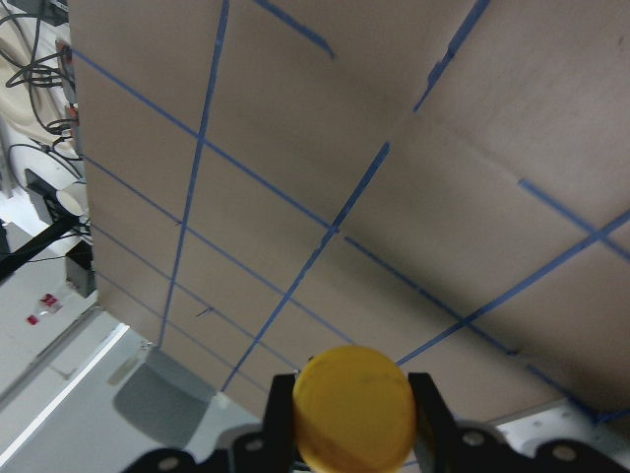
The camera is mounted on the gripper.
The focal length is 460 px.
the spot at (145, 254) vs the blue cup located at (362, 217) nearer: Not found.
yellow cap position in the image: (353, 408)
